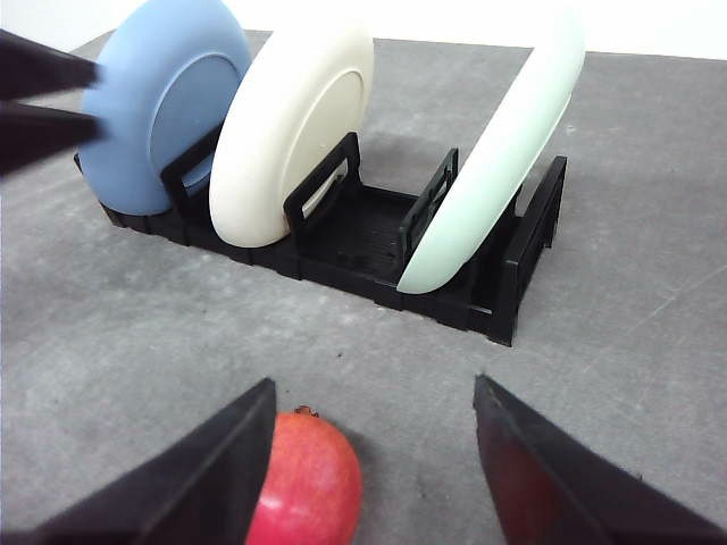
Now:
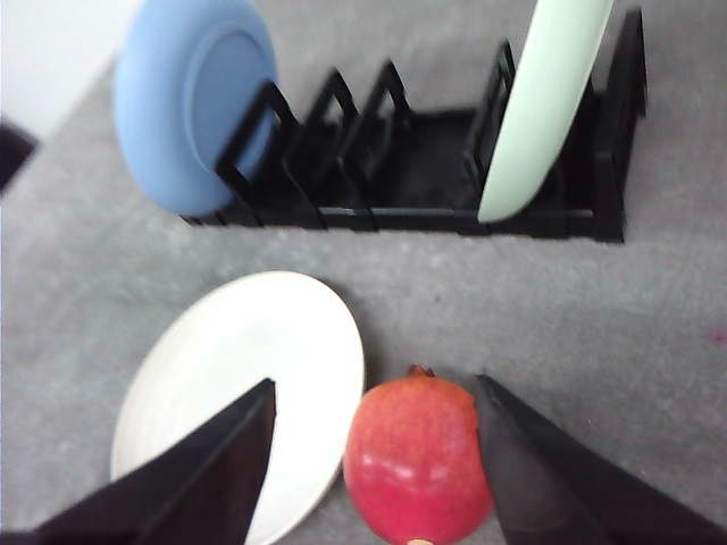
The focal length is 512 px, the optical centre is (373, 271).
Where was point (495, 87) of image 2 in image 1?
[438, 184]
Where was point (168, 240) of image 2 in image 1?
[83, 230]
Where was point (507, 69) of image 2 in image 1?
[450, 172]
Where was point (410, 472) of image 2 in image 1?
[277, 501]
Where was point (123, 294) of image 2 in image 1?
[15, 270]
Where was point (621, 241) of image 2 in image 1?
[509, 344]
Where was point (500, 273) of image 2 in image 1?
[402, 345]
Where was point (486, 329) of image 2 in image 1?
[377, 393]
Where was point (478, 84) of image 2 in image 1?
[424, 178]
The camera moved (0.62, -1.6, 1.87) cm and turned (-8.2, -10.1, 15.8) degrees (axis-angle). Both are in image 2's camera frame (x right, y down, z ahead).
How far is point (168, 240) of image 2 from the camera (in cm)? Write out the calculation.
In image 1: (83, 230)
Lens distortion: small
Corrected for the turn = (83, 230) rotated by (8.2, 10.1, -15.8) degrees = (179, 226)
Parallax in y = 226 − 240 = -14 px
Pixels from centre = 226 − 271 = -45 px
Depth = (focal length × move down − pixels from centre × move ahead) ÷ parallax = (512 × (-1.6) − (-45) × 1.87) ÷ (-14) = (-819.2 − (-84.15)) ÷ (-14) = -735.05 ÷ (-14) = 52.5 cm
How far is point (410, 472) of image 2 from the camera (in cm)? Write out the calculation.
In image 1: (277, 501)
Lens distortion: small
Corrected for the turn = (277, 501) rotated by (8.2, 10.1, -15.8) degrees = (422, 421)
Parallax in y = 421 − 472 = -51 px
Pixels from centre = 421 − 271 = 150 px
Depth = (focal length × move down − pixels from centre × move ahead) ÷ parallax = (512 × (-1.6) − 150 × 1.87) ÷ (-51) = (-819.2 − 280.5) ÷ (-51) = -1099.7 ÷ (-51) = 21.6 cm
